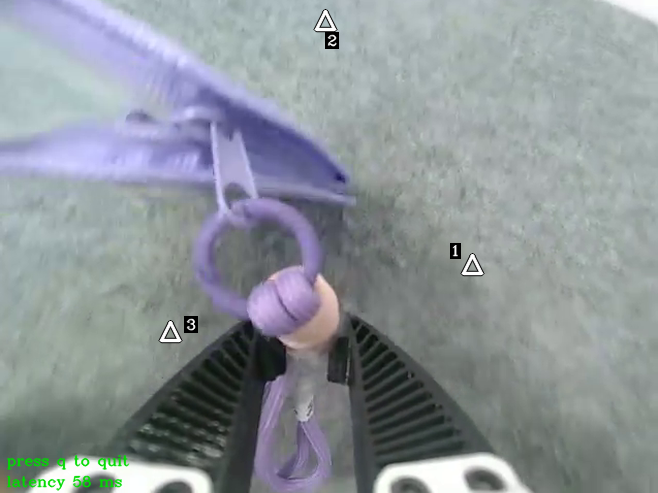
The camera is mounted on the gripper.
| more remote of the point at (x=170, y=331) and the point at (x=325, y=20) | point at (x=325, y=20) |
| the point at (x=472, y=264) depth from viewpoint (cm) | 26.0 |
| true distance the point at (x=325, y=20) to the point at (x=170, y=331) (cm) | 26.2 |
